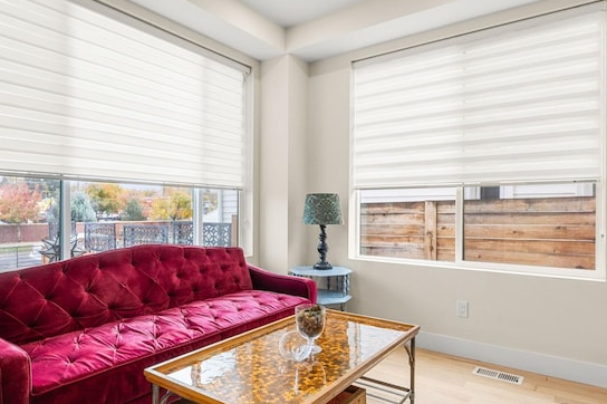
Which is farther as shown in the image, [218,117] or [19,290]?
[218,117]

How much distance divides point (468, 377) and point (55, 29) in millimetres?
3449

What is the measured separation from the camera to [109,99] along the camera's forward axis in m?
2.67

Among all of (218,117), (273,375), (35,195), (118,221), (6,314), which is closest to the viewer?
(273,375)

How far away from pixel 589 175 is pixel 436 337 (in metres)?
1.58

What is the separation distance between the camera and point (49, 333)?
2006 millimetres

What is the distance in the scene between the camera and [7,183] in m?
2.22

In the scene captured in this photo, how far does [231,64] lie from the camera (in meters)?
3.60

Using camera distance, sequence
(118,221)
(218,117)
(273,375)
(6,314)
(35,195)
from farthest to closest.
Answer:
(218,117) > (118,221) > (35,195) > (6,314) > (273,375)

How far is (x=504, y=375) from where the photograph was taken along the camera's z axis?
108 inches

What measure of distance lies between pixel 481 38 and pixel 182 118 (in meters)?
2.40

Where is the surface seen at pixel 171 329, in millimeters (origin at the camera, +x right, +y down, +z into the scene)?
(-725, 699, 2147)

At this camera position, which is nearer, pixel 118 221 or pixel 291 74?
pixel 118 221

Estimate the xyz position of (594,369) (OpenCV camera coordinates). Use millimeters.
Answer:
(1851, 1073, 2620)

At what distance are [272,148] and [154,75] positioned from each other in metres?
1.24

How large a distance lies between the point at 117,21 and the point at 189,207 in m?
1.46

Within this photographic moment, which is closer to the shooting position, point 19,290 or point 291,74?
point 19,290

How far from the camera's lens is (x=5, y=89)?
7.05ft

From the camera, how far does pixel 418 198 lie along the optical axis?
347 cm

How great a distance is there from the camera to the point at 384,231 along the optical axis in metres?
3.67

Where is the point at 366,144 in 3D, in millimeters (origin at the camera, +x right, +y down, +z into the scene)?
(567, -521, 3651)

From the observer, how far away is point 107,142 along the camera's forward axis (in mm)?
2656

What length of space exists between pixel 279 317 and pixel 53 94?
2.00 m
